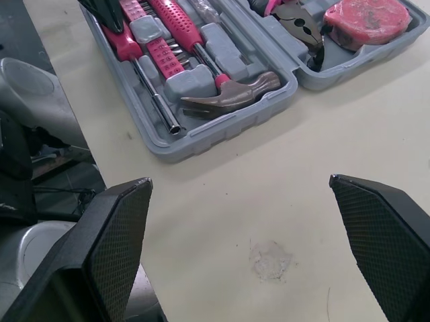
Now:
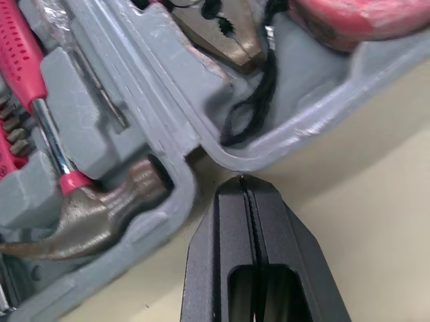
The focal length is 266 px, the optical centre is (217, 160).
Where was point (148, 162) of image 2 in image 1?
[272, 72]
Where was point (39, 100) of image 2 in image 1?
[197, 43]
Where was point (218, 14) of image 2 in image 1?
[303, 25]
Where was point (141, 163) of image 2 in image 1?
[269, 72]
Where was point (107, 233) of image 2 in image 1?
[249, 99]
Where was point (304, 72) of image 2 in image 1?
[337, 55]
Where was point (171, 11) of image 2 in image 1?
[279, 20]
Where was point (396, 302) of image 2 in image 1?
[376, 137]
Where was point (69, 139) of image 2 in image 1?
[222, 60]
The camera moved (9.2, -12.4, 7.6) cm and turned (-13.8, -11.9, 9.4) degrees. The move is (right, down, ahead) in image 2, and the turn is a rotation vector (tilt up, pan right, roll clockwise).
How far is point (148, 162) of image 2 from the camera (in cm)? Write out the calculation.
Match in image 1: (272, 72)
Lens distortion: small
Corrected for the turn = (272, 72) rotated by (13.8, 11.9, -9.4) degrees = (320, -31)
Disparity in y = -31 - 162 = -193 px
Pixels from centre = -31 - 160 = -191 px
Depth = (focal length * move down - pixels from centre * move ahead) / disparity = (266 * (-12.4) - (-191) * 7.6) / (-193) = (-3298.4 - (-1451.6)) / (-193) = -1846.8 / (-193) = 9.6 cm
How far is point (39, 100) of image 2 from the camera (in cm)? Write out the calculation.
Match in image 1: (197, 43)
Lens distortion: small
Corrected for the turn = (197, 43) rotated by (13.8, 11.9, -9.4) degrees = (226, -43)
Disparity in x = 226 - 39 = 187 px
Pixels from centre = 226 - 217 = 9 px
Depth = (focal length * move right - pixels from centre * move ahead) / disparity = (266 * 9.2 - 9 * 7.6) / 187 = (2447.2 - 68.4) / 187 = 2378.8 / 187 = 12.7 cm
